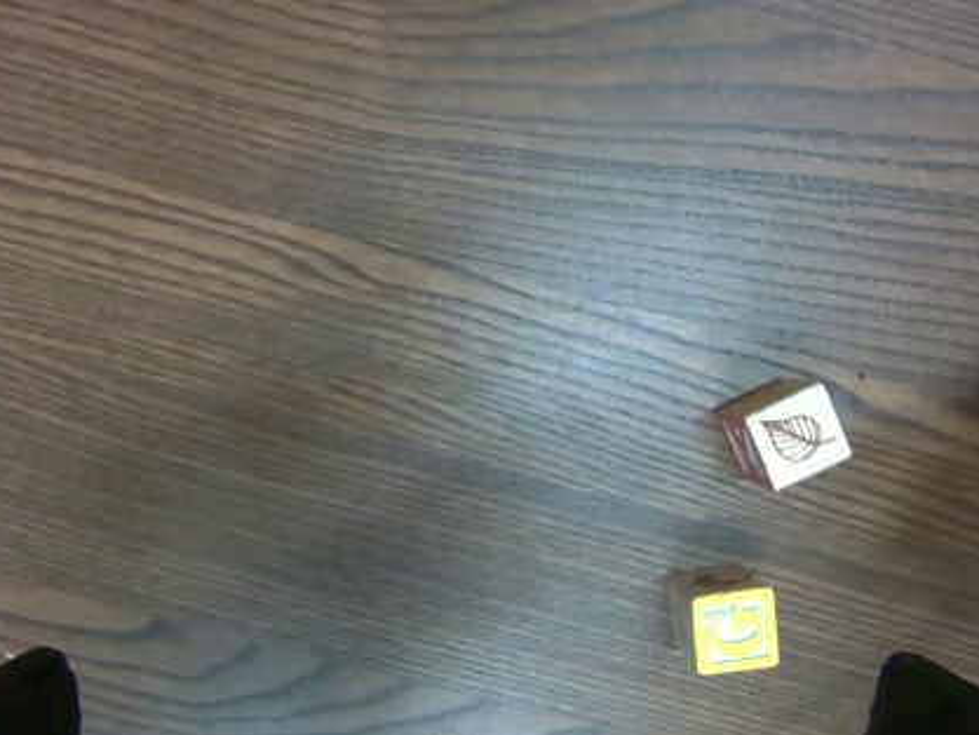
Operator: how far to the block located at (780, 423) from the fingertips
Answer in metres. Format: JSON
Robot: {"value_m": 0.208}
